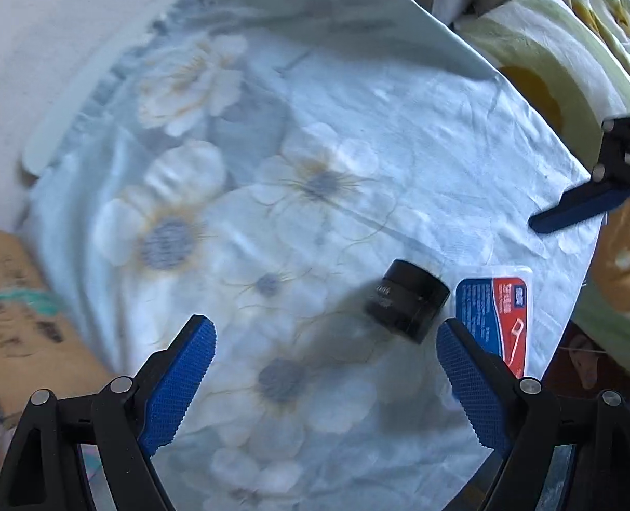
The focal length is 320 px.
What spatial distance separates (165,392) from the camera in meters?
0.07

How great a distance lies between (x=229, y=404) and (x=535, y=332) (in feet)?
0.68

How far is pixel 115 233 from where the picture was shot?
0.636ft

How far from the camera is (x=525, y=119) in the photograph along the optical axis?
217 millimetres

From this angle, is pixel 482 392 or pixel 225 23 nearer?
pixel 482 392

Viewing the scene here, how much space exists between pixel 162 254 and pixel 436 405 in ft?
0.65

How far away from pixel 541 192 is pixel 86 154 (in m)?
0.37

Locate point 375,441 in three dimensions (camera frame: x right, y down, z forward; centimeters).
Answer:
(3.5, 11.2, 16.7)

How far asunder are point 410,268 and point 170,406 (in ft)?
0.45

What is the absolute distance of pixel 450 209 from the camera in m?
0.20

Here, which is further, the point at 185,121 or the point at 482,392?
the point at 185,121

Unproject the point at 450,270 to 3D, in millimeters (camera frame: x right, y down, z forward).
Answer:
(86, 9, 190)

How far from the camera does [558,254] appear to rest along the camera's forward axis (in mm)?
193

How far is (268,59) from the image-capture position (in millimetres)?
225

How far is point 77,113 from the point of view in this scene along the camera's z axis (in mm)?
210

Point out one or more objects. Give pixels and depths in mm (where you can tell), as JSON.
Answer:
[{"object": "cardboard box", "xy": [0, 291]}, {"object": "small black jar", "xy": [406, 300], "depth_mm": 165}, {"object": "flat floss pick box", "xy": [497, 317], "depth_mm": 151}, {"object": "worktop", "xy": [431, 167], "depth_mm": 205}]

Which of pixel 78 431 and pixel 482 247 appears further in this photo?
pixel 482 247

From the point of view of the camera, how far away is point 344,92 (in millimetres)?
217
